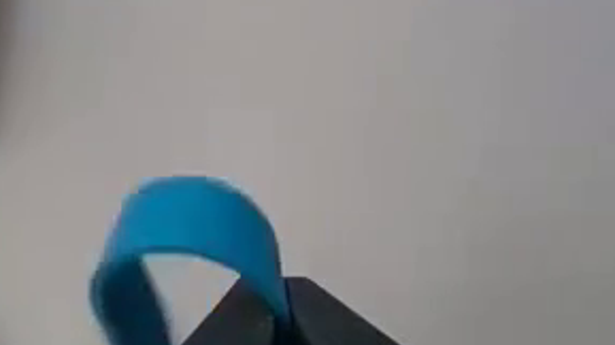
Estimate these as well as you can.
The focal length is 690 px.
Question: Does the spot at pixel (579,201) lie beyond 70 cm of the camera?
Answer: No

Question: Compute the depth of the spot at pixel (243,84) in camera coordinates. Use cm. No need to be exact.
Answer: Somewhere near 41 cm.

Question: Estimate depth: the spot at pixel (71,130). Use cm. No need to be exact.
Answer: Its depth is about 42 cm.

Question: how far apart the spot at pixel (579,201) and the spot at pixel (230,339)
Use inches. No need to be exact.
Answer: Approximately 13 in.

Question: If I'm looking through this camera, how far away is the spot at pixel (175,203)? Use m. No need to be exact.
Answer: It's 0.10 m away.

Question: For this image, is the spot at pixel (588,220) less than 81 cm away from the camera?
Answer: Yes

